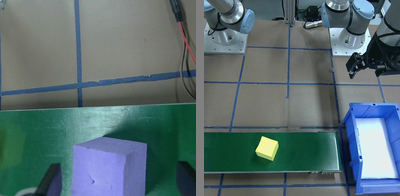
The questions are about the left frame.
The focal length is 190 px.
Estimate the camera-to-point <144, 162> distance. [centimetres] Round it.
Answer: Around 20 centimeters
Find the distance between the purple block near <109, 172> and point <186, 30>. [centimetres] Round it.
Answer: Around 21 centimeters
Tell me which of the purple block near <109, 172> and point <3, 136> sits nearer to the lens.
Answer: The purple block near <109, 172>
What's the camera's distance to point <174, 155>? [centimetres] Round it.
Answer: Around 20 centimeters
